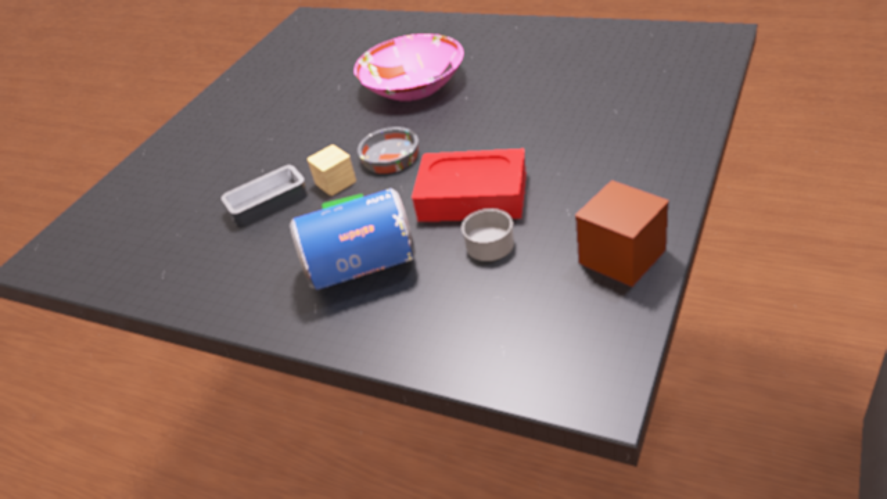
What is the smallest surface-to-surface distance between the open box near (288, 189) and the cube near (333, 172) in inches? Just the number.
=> 0.6
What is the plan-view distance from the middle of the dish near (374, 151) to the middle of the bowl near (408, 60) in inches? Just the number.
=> 6.7
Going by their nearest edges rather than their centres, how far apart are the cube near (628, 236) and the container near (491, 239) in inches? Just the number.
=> 2.8
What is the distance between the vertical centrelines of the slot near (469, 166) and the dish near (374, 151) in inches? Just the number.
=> 5.2
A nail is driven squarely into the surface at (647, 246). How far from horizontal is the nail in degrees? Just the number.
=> 0
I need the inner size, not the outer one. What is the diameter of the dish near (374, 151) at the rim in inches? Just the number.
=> 2.6
